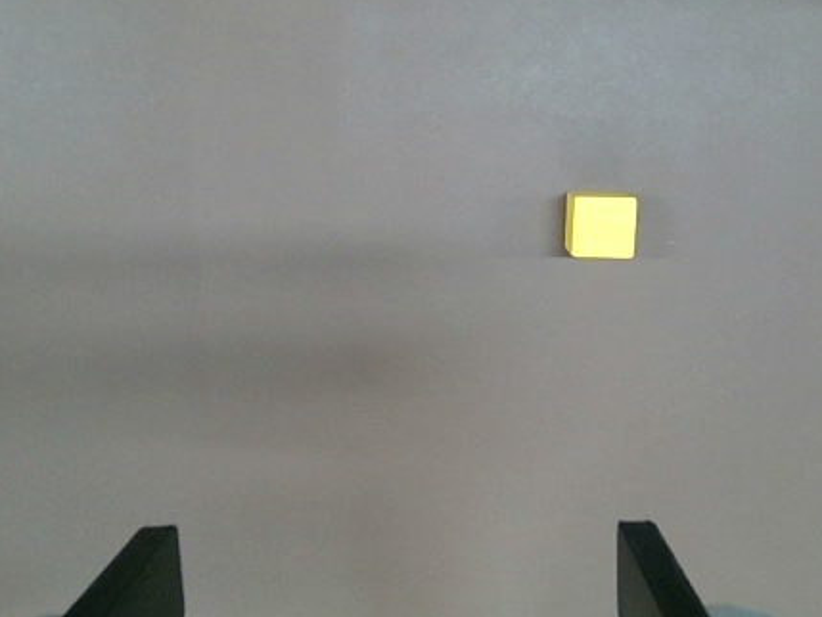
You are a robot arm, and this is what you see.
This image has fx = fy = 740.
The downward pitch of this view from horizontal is 76°.
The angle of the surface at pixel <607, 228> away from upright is 89°.
